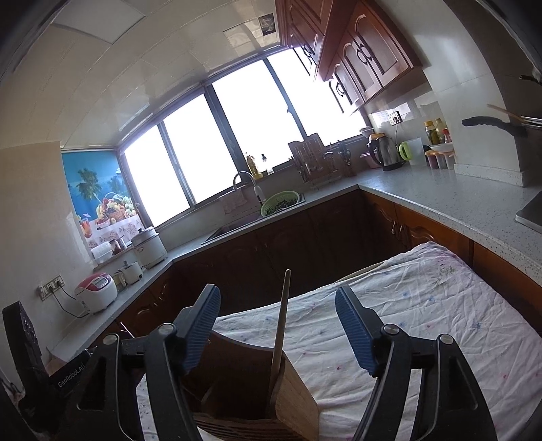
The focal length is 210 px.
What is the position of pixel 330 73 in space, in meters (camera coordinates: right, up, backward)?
(0.443, 1.283, -1.273)

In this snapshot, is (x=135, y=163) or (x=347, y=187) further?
(x=135, y=163)

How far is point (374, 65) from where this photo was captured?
702 millimetres

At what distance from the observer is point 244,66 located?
161.7cm

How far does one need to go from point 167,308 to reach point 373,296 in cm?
133.4

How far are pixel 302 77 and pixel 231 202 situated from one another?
1446 mm

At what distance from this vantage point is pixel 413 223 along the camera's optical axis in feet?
2.08

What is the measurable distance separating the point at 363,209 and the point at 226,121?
1.55 meters

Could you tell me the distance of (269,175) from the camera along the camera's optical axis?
69.34 inches

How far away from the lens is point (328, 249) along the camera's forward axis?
1323mm

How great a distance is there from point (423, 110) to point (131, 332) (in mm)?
2117

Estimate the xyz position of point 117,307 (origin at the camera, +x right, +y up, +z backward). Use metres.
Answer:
(-0.897, -0.422, -0.876)

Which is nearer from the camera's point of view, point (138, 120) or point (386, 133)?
point (386, 133)

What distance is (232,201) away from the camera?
1.87m

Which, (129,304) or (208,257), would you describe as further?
(208,257)

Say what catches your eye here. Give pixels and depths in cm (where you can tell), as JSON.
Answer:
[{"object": "wooden stick", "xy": [281, 325], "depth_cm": 15.4}, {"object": "holder", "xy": [271, 393]}]

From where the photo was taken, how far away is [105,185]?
1659 mm

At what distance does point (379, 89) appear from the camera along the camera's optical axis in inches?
31.85
